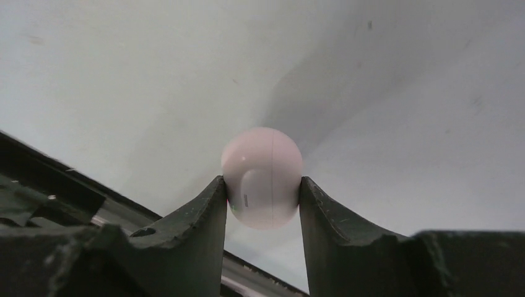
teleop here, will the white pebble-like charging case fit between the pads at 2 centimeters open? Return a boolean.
False

